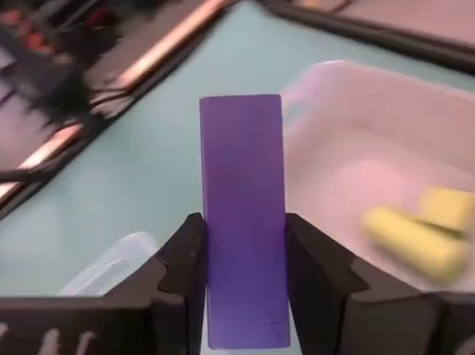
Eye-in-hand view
Input: Depth check: is the purple block at (240, 118) closer to or farther from the camera than the yellow block at (435, 252) is? Answer closer or farther.
Output: closer
Input: With the yellow block at (435, 252) as the goal, is the required motion of the purple block at (240, 118) to the left or to the right in the image?
Output: right
Input: To place the yellow block at (435, 252) at the purple block at (240, 118), would a person move it down or up in the picture?
Output: up
Input: The gripper's maximum opening is 1 centimetre. Is the yellow block at (435, 252) narrow enough to go between the fingers?
Output: no
